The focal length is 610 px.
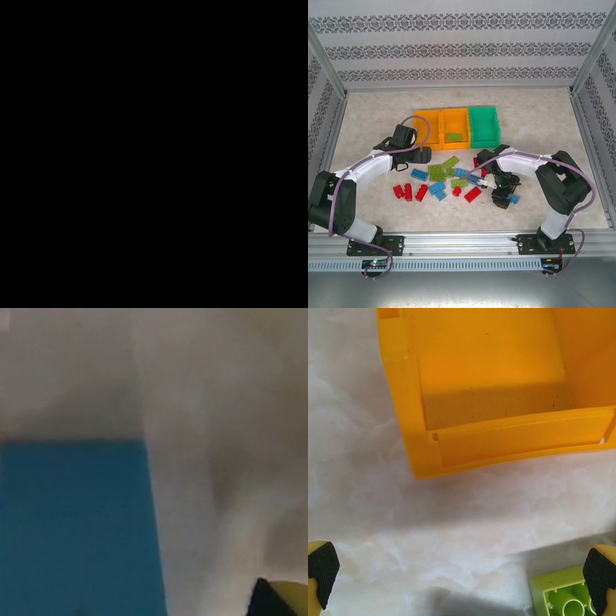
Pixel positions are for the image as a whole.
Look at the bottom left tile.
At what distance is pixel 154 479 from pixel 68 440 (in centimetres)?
1.4

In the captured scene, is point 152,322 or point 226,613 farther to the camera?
point 226,613

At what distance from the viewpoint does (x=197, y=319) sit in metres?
0.064

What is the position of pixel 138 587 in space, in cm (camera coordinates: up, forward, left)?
(-1.3, 6.8, 0.2)

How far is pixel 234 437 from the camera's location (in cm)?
8.1

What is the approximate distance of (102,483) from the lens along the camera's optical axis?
0.246 feet

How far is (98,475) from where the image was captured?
0.076 m

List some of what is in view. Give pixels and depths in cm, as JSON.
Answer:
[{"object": "light blue lego", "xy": [72, 587], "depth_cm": 6.7}]

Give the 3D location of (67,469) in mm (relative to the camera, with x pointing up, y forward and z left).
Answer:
(-1, 76, 11)

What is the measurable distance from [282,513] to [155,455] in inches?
0.97

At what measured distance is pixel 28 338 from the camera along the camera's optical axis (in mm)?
64

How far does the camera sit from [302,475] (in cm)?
8.9

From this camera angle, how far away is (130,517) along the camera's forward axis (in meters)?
0.073

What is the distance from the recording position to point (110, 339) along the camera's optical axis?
0.065 m

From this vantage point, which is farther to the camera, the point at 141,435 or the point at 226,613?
the point at 226,613

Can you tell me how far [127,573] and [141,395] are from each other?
0.067 feet
